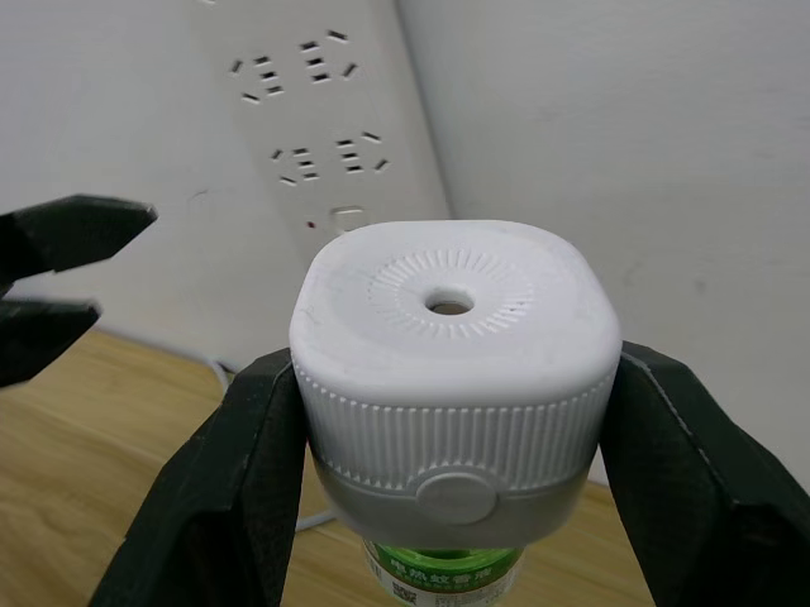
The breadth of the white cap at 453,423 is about 4.9 cm.
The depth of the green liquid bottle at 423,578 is 9.7 cm.
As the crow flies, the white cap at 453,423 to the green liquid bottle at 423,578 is 4.6 cm.
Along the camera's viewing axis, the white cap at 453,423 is 7.0 cm out.
